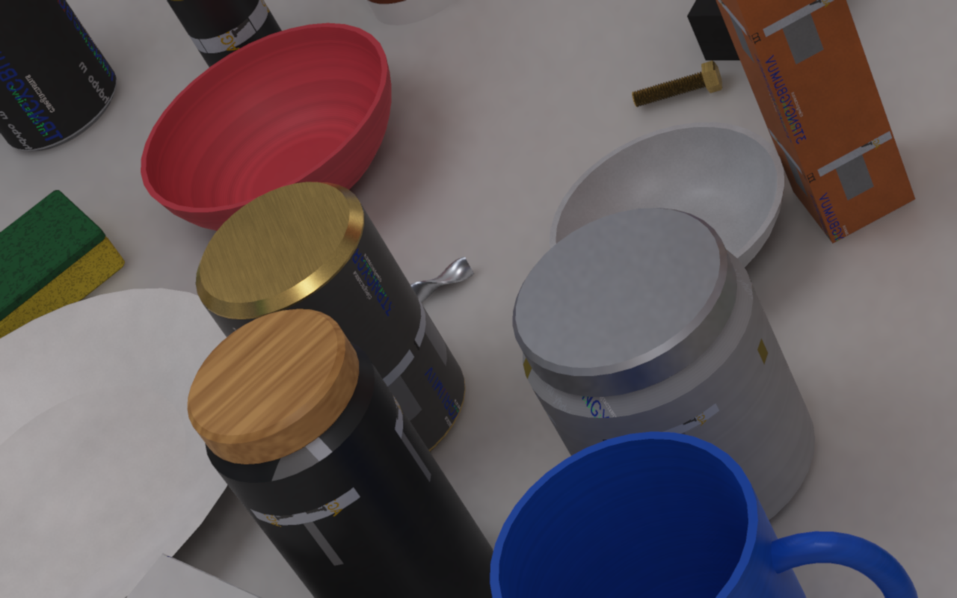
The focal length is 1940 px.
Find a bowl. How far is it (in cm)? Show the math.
Position in the image: (271, 122)
Edge pixels: (140, 164), (391, 86)
Apparent size = √((391 − 140)² + (164 − 86)²) = 263 px
Physical size ≈ 13.6 cm
Distance = focal length × physical size / apparent size = 1940 × 13.6 / 263 = 100.3 cm
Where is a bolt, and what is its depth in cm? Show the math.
Position in the image: (681, 85)
Edge pixels: (632, 99), (720, 74)
Apparent size = √((720 − 632)² + (99 − 74)²) = 91 px
Physical size ≈ 4.3 cm
Distance = focal length × physical size / apparent size = 1940 × 4.3 / 91 = 91.7 cm
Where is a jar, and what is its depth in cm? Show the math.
Position in the image: (333, 465)
Edge pixels: (262, 529), (415, 430)
Apparent size = √((415 − 262)² + (529 − 430)²) = 182 px
Physical size ≈ 6.4 cm
Distance = focal length × physical size / apparent size = 1940 × 6.4 / 182 = 68.2 cm
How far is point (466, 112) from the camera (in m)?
0.967
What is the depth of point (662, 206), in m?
0.850
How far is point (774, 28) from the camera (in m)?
0.727
